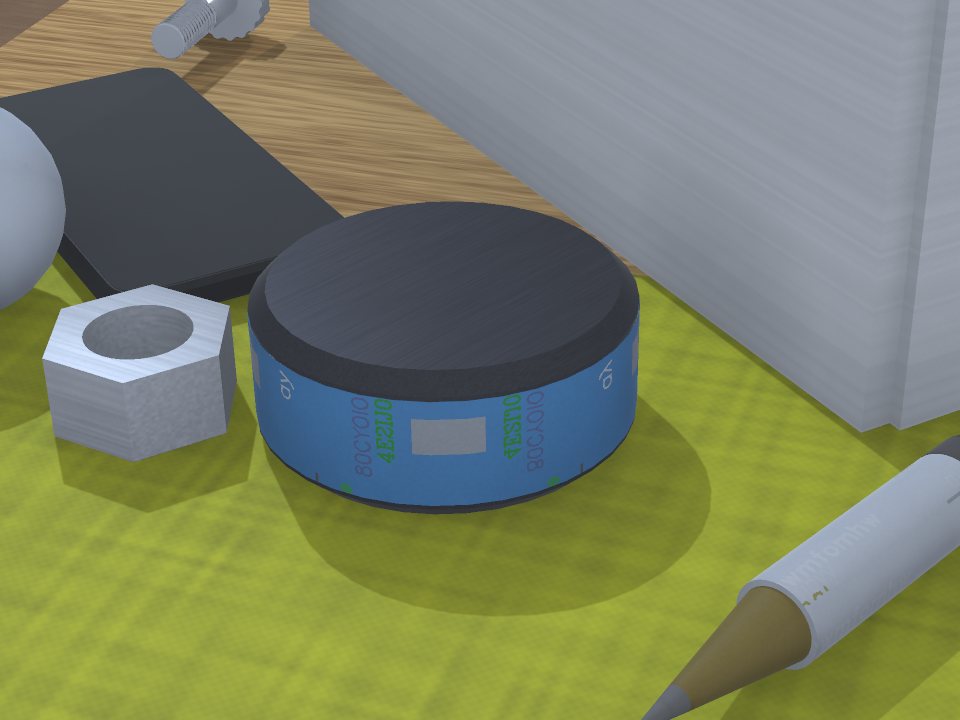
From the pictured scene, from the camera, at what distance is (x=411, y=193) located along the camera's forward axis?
0.520 meters

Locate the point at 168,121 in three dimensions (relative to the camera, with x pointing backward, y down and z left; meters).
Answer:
(-0.545, -0.069, 0.090)

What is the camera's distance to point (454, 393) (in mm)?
372

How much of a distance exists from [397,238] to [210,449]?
6.3 cm

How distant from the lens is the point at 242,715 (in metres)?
0.338

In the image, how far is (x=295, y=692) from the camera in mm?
343

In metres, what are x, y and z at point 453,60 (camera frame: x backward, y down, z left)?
(-0.543, -0.087, 0.008)

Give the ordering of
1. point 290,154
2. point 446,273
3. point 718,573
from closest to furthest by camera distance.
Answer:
point 718,573
point 446,273
point 290,154

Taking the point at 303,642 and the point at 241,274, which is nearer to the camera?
the point at 303,642

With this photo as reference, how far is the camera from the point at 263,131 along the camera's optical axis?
1.831 ft

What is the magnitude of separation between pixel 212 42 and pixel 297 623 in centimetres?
30.9

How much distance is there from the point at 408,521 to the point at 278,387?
39mm

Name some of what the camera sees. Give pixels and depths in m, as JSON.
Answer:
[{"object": "bolt", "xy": [204, 21], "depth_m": 0.594}, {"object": "phone", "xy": [164, 187], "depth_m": 0.506}]

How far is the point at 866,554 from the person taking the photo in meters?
0.349

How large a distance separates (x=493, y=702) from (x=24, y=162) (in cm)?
18.6

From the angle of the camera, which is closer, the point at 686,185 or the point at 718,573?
the point at 718,573

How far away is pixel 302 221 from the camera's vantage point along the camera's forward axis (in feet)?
1.598

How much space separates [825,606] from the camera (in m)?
0.339
